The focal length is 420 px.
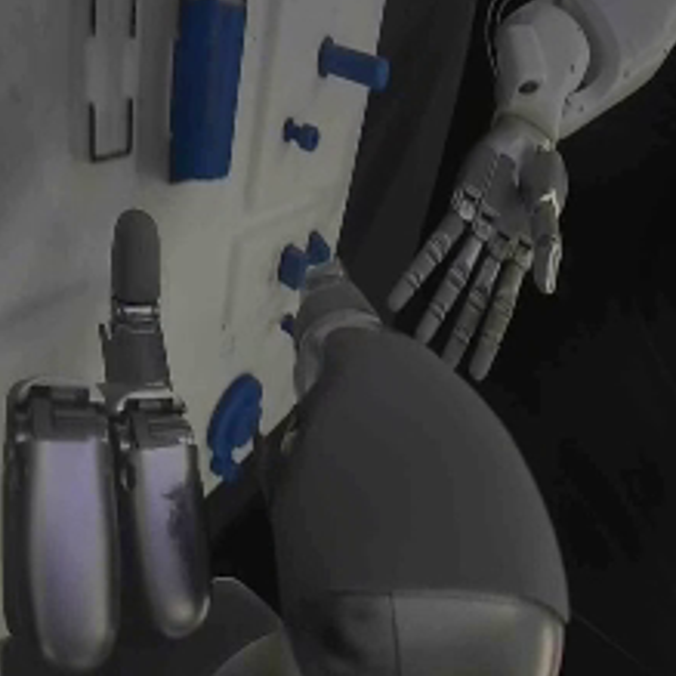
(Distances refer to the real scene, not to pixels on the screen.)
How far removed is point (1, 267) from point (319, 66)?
21.0 centimetres

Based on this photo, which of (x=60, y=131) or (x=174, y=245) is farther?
(x=174, y=245)

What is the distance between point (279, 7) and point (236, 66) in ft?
0.243

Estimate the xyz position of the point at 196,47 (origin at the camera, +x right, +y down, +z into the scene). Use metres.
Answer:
(-0.047, -0.087, 0.133)

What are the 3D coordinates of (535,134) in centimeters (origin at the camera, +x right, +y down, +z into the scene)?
(19.0, -14.6, 36.2)

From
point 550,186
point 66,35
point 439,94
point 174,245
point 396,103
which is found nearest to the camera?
point 66,35

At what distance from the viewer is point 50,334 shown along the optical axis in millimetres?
143

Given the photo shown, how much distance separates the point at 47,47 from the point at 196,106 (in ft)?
0.191

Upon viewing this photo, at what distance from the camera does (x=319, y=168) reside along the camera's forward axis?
0.300 meters

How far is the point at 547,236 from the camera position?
0.287 m

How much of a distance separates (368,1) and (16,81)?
0.267 m

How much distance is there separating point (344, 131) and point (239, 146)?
12.9 cm

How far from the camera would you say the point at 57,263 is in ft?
0.447

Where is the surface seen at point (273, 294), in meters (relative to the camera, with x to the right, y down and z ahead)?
(-0.048, -0.026, 0.308)

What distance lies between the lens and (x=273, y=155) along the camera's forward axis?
0.239 m

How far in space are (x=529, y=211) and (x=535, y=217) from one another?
0.013 metres

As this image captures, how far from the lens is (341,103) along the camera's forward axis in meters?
0.297

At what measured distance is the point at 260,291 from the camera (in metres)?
0.291

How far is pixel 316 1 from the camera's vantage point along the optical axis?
0.734 feet

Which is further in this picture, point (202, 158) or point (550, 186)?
point (550, 186)

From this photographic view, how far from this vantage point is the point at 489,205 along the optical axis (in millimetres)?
357

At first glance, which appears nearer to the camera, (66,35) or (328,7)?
(66,35)

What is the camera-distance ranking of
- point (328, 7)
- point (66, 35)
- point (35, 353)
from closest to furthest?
1. point (66, 35)
2. point (35, 353)
3. point (328, 7)
